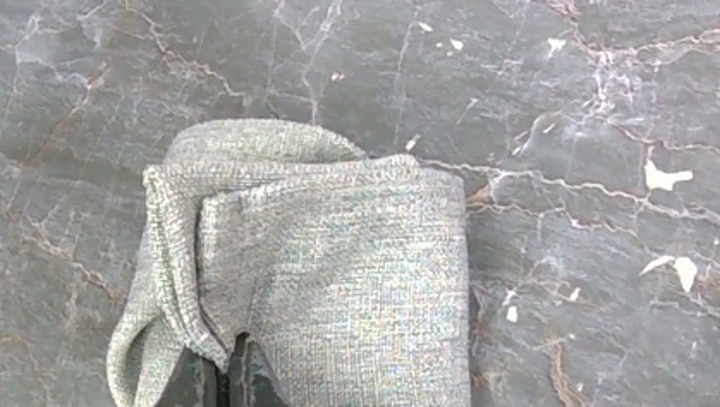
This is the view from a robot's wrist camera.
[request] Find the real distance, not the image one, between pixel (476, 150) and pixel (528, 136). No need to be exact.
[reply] 14 mm
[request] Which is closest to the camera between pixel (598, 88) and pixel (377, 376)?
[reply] Pixel (377, 376)
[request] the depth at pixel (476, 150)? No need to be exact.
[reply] 211 mm
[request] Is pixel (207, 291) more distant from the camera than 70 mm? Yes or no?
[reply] Yes
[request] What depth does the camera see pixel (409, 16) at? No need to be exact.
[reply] 226 mm
